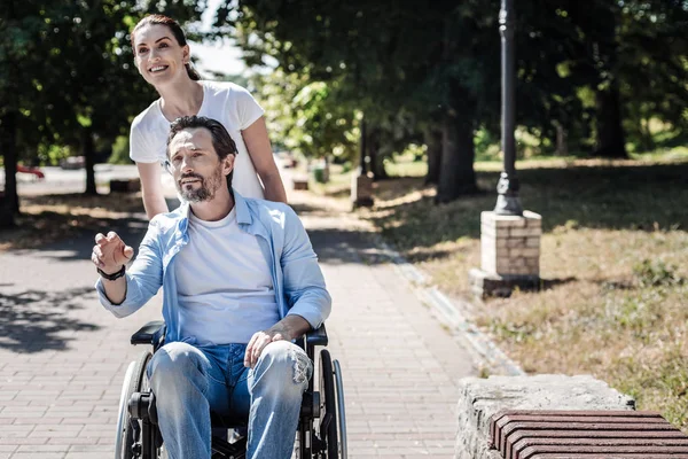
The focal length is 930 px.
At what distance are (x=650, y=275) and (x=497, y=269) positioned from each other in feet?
5.12

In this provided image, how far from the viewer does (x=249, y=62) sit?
25812 millimetres

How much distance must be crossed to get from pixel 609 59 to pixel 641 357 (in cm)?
1629

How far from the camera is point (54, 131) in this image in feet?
77.0

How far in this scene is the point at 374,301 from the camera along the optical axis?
1030cm

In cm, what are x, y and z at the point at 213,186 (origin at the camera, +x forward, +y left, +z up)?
(367, 51, 17)

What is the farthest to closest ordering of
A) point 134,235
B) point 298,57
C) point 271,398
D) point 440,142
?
point 440,142, point 298,57, point 134,235, point 271,398

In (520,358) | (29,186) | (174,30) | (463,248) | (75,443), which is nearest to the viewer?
(174,30)

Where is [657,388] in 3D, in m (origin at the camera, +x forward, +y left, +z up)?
(5.74, -1.93, -0.98)

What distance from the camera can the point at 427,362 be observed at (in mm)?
7355

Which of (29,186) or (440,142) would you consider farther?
(29,186)

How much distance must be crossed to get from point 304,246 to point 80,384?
322 centimetres

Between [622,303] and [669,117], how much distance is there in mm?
30510

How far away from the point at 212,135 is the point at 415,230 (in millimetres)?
13717

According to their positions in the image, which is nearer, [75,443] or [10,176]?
[75,443]

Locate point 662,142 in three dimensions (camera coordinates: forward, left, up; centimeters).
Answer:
(4856, -1655, 450)

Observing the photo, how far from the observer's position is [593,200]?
18188mm

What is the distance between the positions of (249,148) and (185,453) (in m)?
1.56

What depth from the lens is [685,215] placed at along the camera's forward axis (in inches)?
564

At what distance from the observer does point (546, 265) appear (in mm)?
11078

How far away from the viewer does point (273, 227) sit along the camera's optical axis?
380 cm

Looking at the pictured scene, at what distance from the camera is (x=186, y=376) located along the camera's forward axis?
10.8ft

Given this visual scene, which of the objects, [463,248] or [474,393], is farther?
[463,248]
